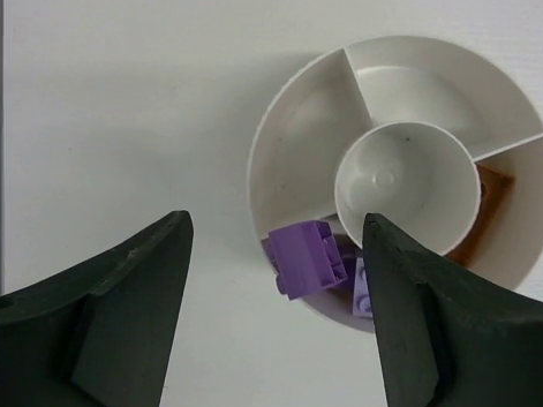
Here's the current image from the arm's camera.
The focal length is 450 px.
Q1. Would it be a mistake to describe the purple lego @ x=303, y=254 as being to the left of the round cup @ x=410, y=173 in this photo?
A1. no

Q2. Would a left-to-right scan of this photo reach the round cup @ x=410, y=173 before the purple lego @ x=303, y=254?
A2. no

